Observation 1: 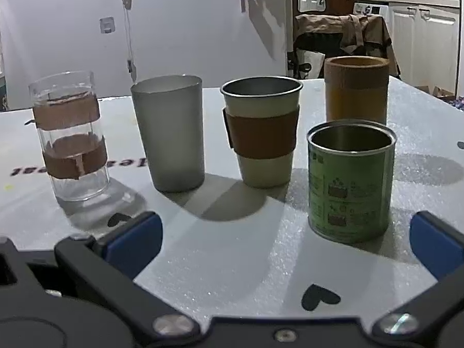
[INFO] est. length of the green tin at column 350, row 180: 10.9 centimetres.
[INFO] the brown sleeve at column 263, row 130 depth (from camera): 37.1 centimetres.
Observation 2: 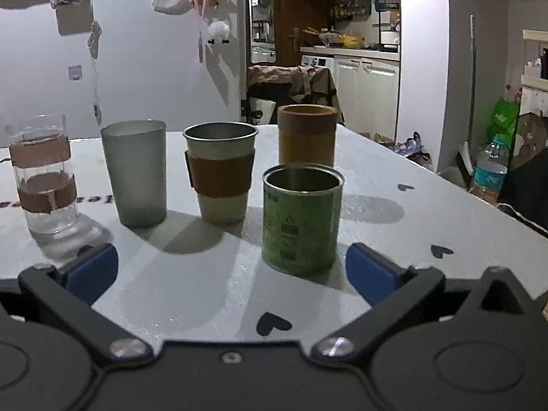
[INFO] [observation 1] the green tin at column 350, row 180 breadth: 6.8 centimetres.
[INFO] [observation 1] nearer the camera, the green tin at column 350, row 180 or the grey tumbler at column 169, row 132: The green tin.
